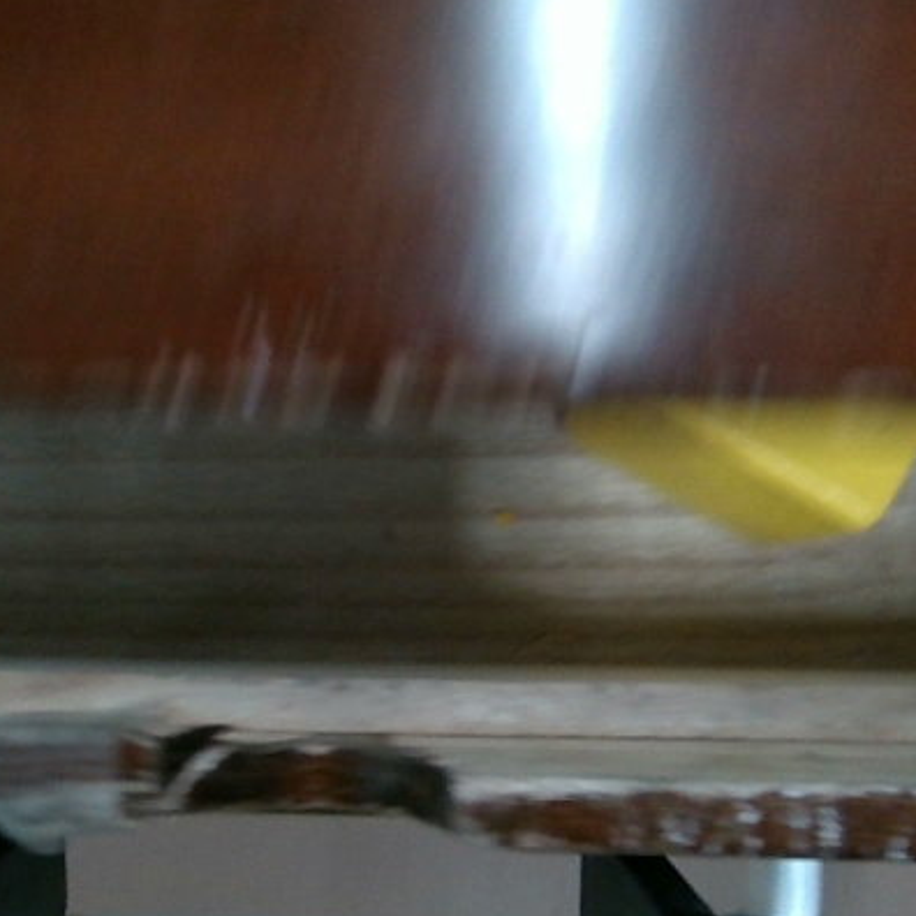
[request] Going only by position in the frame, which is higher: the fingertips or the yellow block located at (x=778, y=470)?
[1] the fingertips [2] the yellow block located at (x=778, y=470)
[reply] 2
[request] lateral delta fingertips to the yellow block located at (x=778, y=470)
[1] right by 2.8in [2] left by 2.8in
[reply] 1
